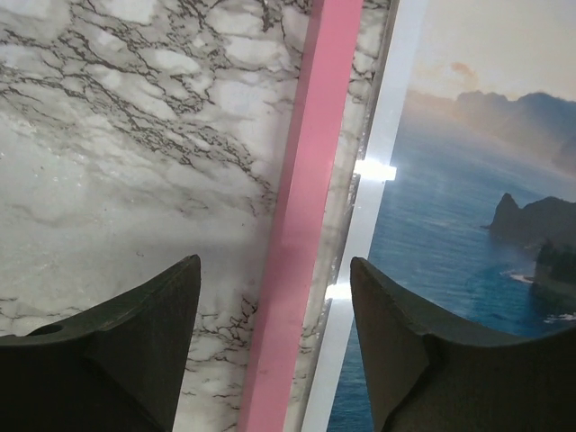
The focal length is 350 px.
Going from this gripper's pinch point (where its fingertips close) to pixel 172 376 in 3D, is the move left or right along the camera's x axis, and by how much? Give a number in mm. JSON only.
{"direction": "left", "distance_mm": 31}

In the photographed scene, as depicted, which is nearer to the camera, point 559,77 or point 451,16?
point 451,16

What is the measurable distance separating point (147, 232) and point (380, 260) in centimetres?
13.1

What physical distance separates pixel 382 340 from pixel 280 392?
0.386 feet

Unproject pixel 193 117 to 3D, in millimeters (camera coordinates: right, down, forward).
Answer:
(-48, -51, 173)

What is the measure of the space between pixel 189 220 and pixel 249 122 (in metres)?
0.059

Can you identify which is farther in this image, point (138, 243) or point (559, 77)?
point (559, 77)

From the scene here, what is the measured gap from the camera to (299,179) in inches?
6.99

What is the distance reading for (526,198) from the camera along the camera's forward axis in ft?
0.784

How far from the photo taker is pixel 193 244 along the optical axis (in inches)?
7.13

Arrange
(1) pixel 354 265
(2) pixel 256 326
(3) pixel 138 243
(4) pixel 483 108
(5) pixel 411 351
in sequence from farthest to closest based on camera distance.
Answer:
(4) pixel 483 108 > (2) pixel 256 326 > (3) pixel 138 243 > (1) pixel 354 265 > (5) pixel 411 351

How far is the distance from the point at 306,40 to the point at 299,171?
2.74 inches

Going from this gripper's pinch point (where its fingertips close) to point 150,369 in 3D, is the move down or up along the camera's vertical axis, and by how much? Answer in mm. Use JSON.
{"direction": "down", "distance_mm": 22}

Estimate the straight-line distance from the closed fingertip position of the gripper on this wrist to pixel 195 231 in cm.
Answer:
5.4

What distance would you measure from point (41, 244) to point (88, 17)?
0.104 m

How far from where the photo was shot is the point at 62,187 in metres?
0.160

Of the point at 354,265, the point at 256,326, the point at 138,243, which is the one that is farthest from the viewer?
the point at 256,326

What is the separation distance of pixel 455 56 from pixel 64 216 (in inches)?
9.02

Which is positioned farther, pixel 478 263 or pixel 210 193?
pixel 478 263

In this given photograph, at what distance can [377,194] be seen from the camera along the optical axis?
0.670 feet

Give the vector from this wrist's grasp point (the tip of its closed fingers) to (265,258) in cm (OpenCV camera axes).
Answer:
(-0.7, 0.2, 4.4)

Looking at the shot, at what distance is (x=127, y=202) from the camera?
0.554 feet

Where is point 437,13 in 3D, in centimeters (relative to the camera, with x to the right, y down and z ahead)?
(8.4, -11.9, 20.1)

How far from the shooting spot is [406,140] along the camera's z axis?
205 millimetres

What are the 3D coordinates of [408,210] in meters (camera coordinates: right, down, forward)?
(0.070, -0.006, 0.211)

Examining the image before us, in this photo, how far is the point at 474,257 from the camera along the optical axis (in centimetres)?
23.2

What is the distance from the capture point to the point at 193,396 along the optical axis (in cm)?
19.2
